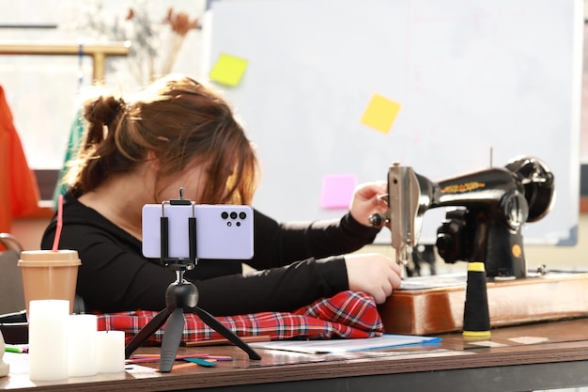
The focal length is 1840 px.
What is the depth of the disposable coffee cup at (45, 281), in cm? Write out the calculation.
Endpoints: (17, 264), (81, 264)
Real size: about 9.7 cm
Apparent size = 81 - 17 = 64 px
Distance = focal length * real size / apparent size = 1840 * 9.7 / 64 = 278.9 cm
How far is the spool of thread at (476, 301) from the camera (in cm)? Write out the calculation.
Endpoints: (476, 262), (476, 339)
Real size: about 12.5 cm
Apparent size = 339 - 262 = 77 px
Distance = focal length * real size / apparent size = 1840 * 12.5 / 77 = 298.7 cm
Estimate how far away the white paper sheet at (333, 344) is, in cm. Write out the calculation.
Endpoints: (254, 348), (441, 338)
Real size: about 28.9 cm
Apparent size = sqrt((441 - 254)^2 + (348 - 338)^2) = 187 px
Distance = focal length * real size / apparent size = 1840 * 28.9 / 187 = 284.4 cm
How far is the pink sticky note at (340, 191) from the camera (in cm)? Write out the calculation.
Endpoints: (321, 186), (355, 186)
Real size: about 8.7 cm
Apparent size = 355 - 321 = 34 px
Distance = focal length * real size / apparent size = 1840 * 8.7 / 34 = 470.8 cm
